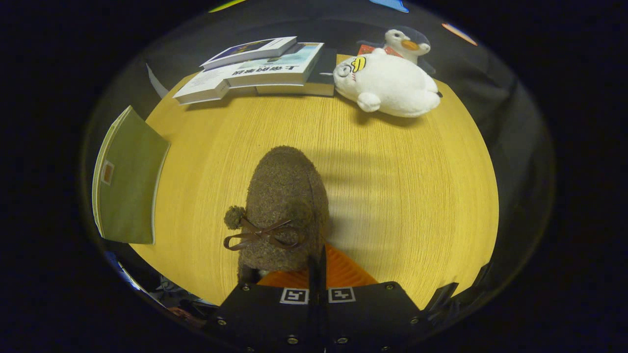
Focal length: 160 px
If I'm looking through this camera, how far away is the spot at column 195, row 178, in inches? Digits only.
8.8
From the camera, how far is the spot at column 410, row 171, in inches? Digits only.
8.8
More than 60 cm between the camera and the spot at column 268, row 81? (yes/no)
No
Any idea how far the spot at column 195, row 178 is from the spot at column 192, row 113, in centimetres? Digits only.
22.6
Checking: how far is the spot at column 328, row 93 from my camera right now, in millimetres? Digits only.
263
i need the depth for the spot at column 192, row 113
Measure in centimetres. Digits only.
27.7
